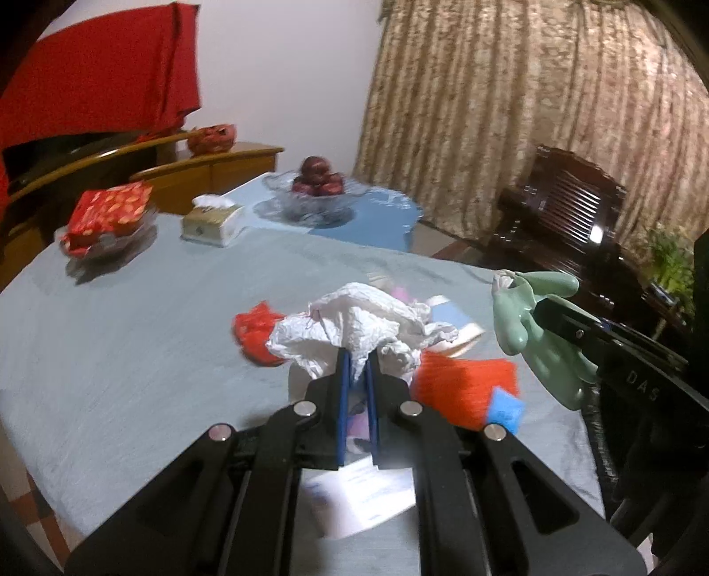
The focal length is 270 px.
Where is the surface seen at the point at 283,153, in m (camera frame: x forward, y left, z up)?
(1.794, 0.544, 1.021)

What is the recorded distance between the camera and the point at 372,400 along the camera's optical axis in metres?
0.083

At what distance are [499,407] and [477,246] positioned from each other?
6.825 feet

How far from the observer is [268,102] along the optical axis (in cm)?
144.1

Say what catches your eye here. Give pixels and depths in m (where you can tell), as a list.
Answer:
- tissue box (212, 220): 0.466 m
- crumpled white tissue (355, 328): 0.120 m
- grey-blue cloth (133, 337): 0.275 m
- red wrapper (255, 330): 0.289 m
- blue scrap (505, 410): 0.233 m
- red packet (109, 219)

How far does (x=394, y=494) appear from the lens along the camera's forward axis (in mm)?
165

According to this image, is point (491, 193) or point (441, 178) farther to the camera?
point (441, 178)

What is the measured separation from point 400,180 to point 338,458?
2.490 meters

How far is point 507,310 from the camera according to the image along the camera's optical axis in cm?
14.2

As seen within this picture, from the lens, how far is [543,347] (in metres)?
0.141

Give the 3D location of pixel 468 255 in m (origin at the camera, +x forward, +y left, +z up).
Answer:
(1.898, -0.828, 0.267)

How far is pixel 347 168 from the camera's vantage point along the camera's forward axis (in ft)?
7.960

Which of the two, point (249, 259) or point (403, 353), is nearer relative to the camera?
point (403, 353)

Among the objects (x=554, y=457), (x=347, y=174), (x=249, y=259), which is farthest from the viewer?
(x=347, y=174)

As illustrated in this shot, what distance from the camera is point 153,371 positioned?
24.5 cm

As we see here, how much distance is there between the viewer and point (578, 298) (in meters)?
1.011

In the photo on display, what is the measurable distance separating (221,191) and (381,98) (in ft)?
5.959

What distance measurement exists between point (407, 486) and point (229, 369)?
0.223m
